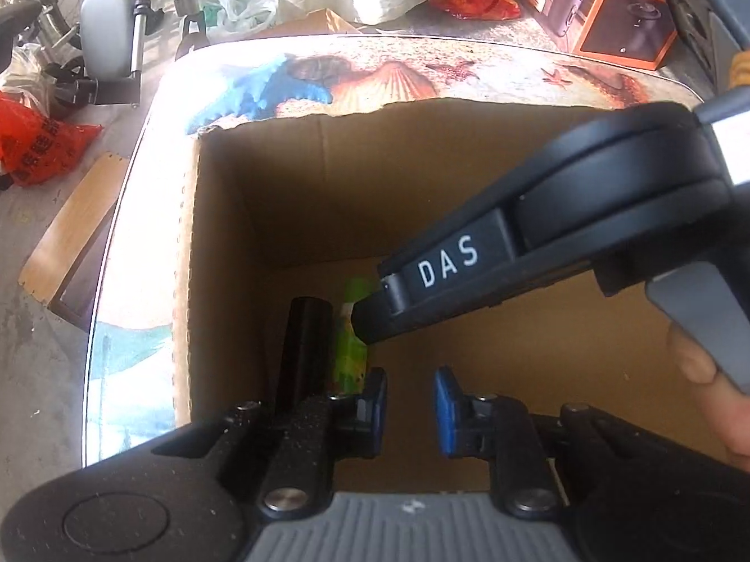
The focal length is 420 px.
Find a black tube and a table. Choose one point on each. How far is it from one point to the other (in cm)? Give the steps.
Black tube: at (302, 346), depth ≈ 20.0 cm
Table: at (464, 71), depth ≈ 35.1 cm
Offset in the image plane ≈ 24.3 cm
Depth offset = 35.1 - 20.0 = 15.1 cm
Straight-line distance = √(offset in the image plane² + depth offset²) = √(24.3² + 15.1²) = 28.6 cm
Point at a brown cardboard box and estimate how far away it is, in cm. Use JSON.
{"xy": [228, 211], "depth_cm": 16.7}
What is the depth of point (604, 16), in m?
1.031
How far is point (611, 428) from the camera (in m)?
0.083
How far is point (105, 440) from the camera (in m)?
0.188
